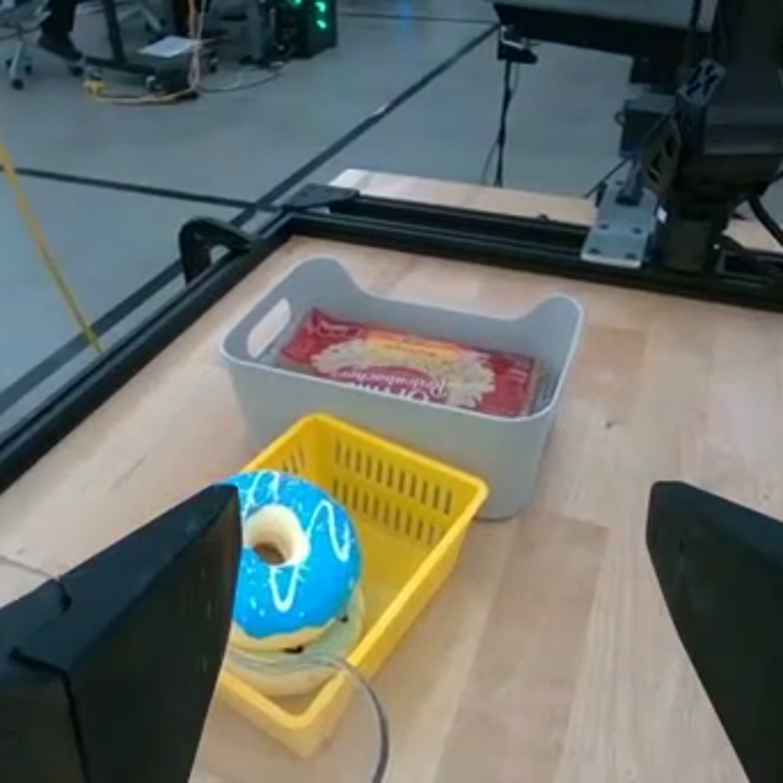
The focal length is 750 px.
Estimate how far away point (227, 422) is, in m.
0.50
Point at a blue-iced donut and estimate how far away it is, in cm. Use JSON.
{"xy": [291, 591], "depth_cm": 30.7}
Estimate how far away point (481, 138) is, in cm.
334.7
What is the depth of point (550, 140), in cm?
317.2
